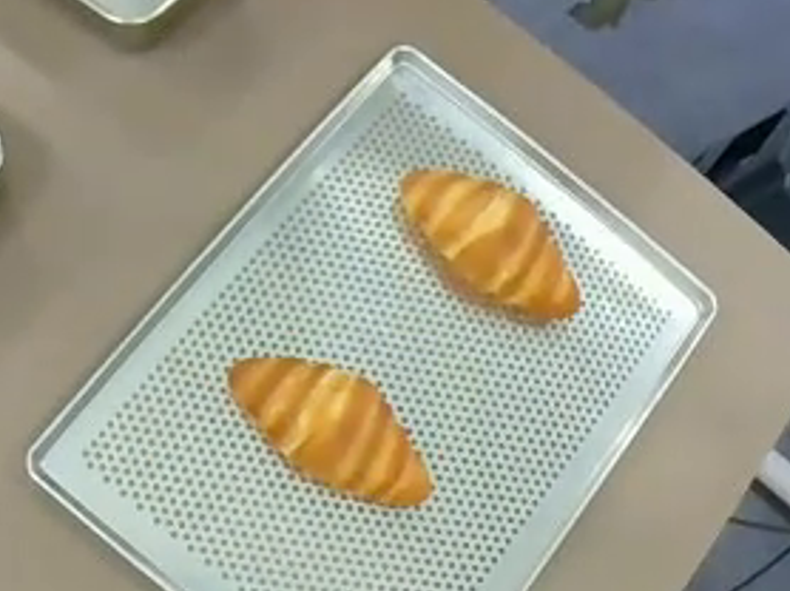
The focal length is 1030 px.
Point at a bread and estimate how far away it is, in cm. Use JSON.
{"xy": [325, 416], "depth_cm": 62.6}
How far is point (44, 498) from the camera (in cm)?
63.7
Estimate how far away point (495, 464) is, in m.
0.686
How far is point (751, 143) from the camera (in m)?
1.667
